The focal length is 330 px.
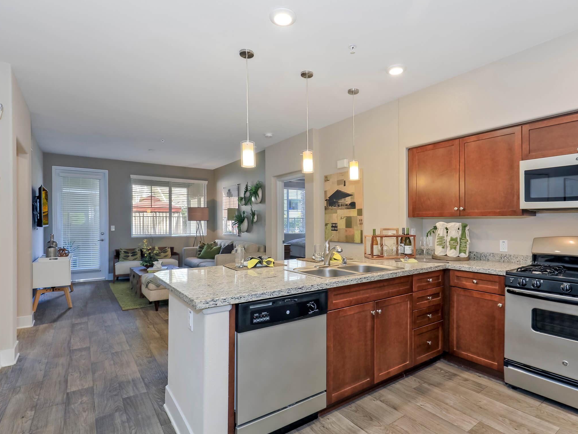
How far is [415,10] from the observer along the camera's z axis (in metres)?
2.16

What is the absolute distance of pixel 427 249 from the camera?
11.6 ft

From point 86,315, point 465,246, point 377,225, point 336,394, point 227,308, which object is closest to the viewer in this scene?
point 227,308

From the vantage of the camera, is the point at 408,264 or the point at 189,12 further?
the point at 408,264

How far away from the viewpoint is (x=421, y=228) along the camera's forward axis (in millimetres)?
3689

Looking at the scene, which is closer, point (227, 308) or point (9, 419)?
point (227, 308)

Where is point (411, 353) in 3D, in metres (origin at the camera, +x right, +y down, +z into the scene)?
(1.02, 1.13, 2.65)

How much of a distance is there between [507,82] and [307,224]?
3087 millimetres

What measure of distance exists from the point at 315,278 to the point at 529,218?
2055 mm

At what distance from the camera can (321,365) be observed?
2.09 meters

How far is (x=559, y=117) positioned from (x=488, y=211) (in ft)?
2.90

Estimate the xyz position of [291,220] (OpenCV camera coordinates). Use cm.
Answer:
(9, 11, 913)

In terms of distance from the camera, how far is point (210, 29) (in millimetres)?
2440

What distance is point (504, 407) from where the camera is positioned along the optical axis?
2.18 meters

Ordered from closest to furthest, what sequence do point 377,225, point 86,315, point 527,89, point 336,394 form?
point 336,394, point 527,89, point 377,225, point 86,315

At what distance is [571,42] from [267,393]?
325 cm

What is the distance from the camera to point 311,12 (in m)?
2.22

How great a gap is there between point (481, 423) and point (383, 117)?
3095mm

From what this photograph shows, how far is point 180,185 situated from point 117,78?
206 inches

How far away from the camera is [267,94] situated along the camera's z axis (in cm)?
362

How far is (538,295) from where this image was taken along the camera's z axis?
2.23m

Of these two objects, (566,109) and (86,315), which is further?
(86,315)

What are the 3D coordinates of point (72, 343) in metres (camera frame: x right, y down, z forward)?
(-2.26, 1.33, 3.57)
